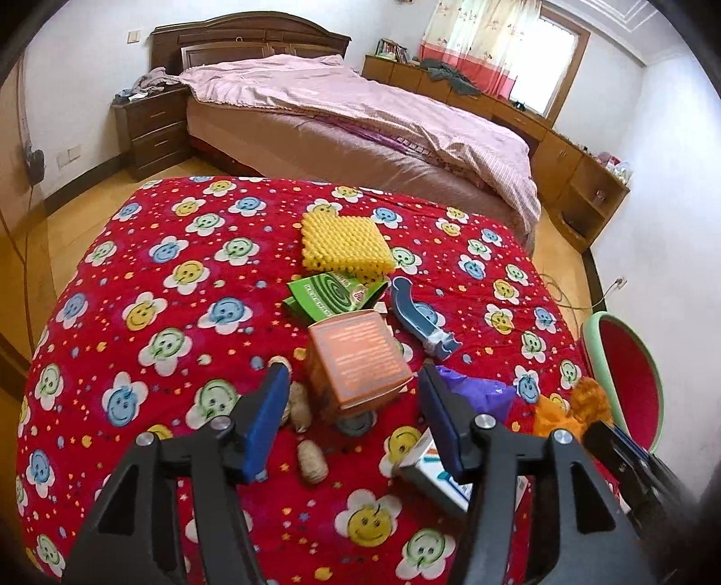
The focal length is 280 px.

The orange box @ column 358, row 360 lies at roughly 5.6 inches from the camera.
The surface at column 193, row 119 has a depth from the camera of 45.0 inches.
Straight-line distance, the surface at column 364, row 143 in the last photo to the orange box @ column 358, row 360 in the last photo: 35.6 inches.
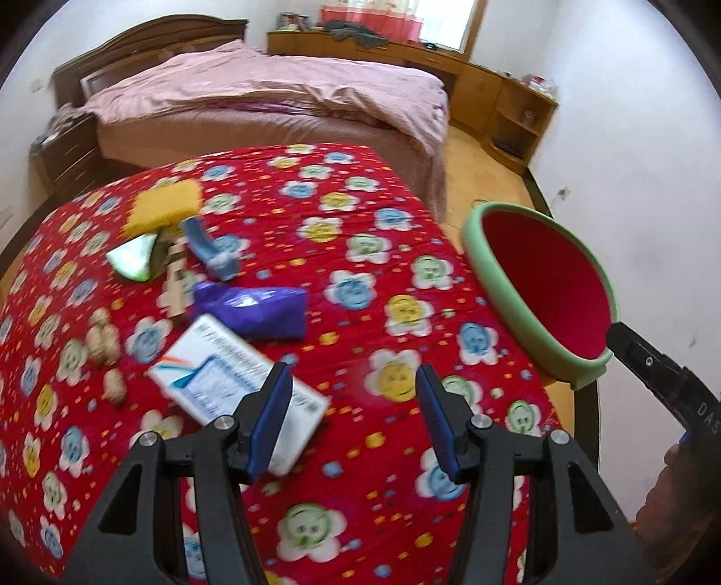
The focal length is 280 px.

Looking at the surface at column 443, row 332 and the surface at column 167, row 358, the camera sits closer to the surface at column 167, row 358.
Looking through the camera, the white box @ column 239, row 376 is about 5.2 inches away.
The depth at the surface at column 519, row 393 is 6.9 inches.
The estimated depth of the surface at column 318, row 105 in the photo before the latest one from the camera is 35.7 inches.
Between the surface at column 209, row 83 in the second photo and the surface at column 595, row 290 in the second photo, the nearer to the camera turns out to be the surface at column 595, row 290 in the second photo.
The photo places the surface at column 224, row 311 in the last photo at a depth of 6.2 inches.
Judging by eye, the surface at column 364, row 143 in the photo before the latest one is 33.4 inches from the camera.
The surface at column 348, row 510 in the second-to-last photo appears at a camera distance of 4.9 inches.
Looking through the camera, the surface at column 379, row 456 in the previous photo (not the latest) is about 5.9 inches away.
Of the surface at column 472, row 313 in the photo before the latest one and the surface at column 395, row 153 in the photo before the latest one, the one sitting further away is the surface at column 395, row 153 in the photo before the latest one.
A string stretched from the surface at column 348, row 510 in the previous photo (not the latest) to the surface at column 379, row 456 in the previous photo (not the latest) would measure 1.6 inches.
